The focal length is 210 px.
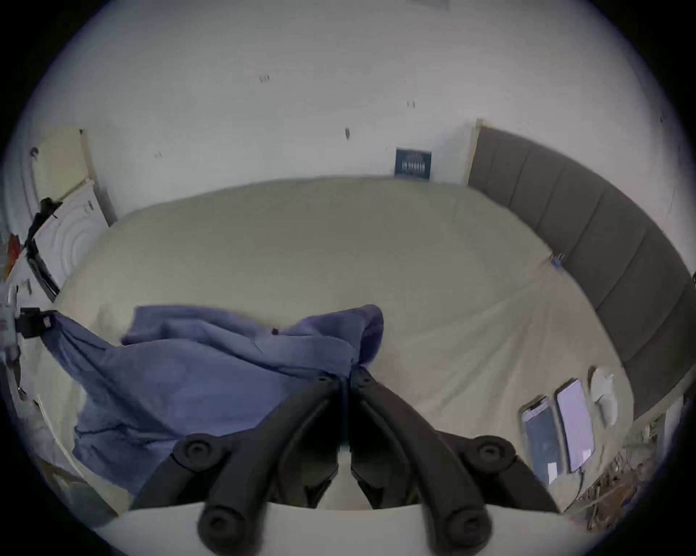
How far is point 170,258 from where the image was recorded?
399mm

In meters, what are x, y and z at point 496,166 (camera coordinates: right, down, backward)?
(0.572, -0.434, -0.584)

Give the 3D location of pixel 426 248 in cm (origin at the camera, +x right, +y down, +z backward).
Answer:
(16.7, -6.3, -41.4)

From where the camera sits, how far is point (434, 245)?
424mm

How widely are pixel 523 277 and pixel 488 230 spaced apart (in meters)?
0.182

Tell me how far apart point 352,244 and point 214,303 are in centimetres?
29.1

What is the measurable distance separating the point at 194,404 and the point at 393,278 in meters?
0.344

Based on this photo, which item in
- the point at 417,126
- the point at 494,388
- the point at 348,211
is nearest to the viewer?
the point at 494,388

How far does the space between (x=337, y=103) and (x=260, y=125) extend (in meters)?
0.330

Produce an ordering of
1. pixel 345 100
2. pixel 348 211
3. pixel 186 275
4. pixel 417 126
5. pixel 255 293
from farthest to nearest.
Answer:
pixel 417 126, pixel 345 100, pixel 348 211, pixel 186 275, pixel 255 293

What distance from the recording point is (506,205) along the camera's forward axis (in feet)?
1.853

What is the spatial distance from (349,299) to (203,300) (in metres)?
0.261

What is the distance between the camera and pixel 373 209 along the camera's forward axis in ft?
1.800

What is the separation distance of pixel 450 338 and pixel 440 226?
0.324 meters

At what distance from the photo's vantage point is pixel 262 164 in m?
0.779

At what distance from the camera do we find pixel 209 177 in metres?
0.769

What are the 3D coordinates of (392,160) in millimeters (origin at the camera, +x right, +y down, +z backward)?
(200, -534, -820)

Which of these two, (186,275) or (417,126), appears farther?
(417,126)

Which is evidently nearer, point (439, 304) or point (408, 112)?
point (439, 304)

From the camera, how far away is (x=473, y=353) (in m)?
0.248

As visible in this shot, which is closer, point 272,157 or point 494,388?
point 494,388

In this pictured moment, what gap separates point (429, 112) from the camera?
65.8 centimetres

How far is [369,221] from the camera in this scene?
498 mm
